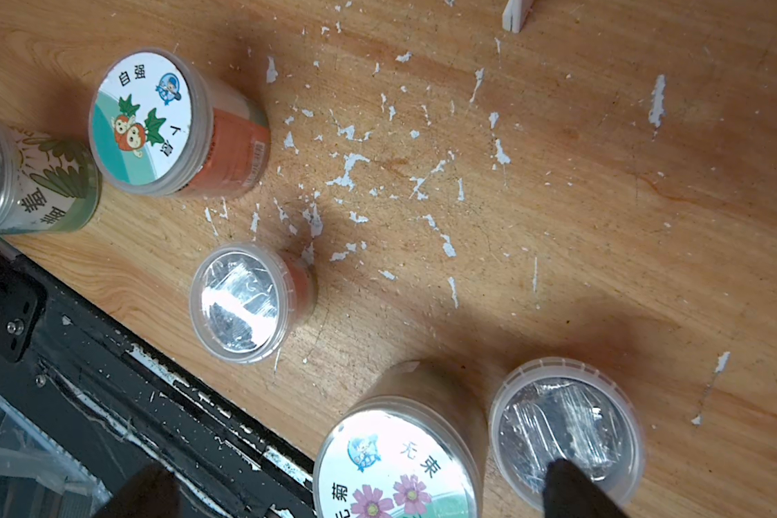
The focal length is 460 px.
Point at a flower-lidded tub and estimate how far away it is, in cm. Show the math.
Position in the image: (399, 465)
Opposite edges: (314, 468), (482, 485)
Apparent size = sqrt((482 - 314)**2 + (485 - 468)**2) = 169 px
Physical size ~ 8.3 cm
Depth = focal length * physical size / apparent size = 460 * 8.3 / 169 = 22.6 cm
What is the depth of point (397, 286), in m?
0.317
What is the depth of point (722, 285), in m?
0.257
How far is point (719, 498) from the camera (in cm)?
25.5
